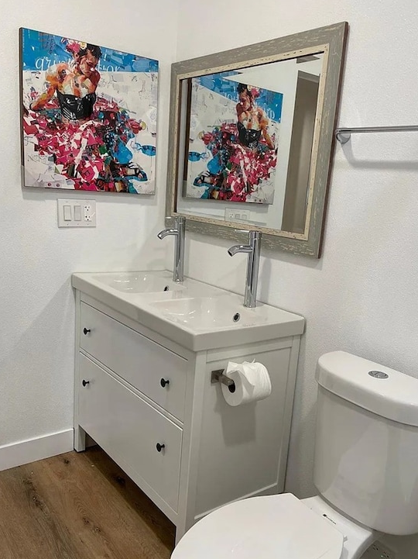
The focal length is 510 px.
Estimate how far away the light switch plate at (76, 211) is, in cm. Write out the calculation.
Edge pixels: (57, 213), (96, 213)
Physical size ≈ 16.4 cm
Size in pixels = 96 - 57 = 39 px
Distance from the camera = focal length * physical size / size in pixels = 510 * 16.4 / 39 = 214.5 cm
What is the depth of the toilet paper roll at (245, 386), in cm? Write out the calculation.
Edge pixels: (220, 384), (271, 384)
Physical size ≈ 15.4 cm
Size in pixels = 271 - 220 = 51 px
Distance from the camera = focal length * physical size / size in pixels = 510 * 15.4 / 51 = 154.0 cm
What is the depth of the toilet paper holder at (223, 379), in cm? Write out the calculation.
Edge pixels: (211, 373), (235, 386)
Physical size ≈ 8.4 cm
Size in pixels = sqrt((235 - 211)^2 + (386 - 373)^2) = 27 px
Distance from the camera = focal length * physical size / size in pixels = 510 * 8.4 / 27 = 158.7 cm
